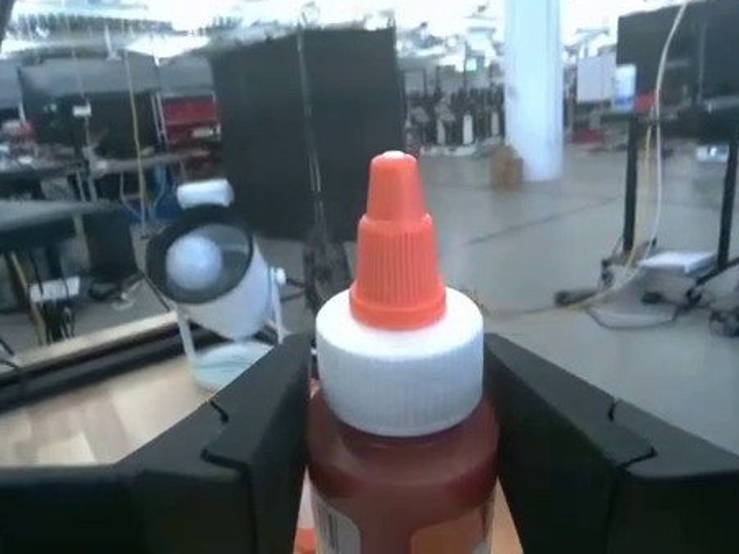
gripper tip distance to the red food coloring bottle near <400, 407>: 2.9 cm.
